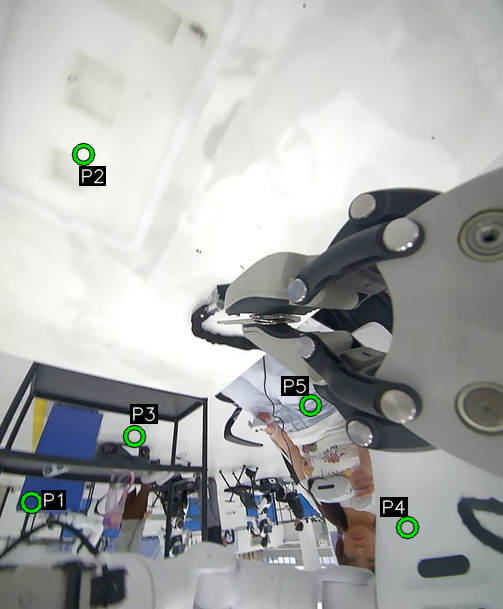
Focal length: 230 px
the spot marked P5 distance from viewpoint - 909 millimetres
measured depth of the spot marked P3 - 2874 millimetres
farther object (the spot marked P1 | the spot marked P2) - The spot marked P1
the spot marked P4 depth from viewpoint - 306 millimetres
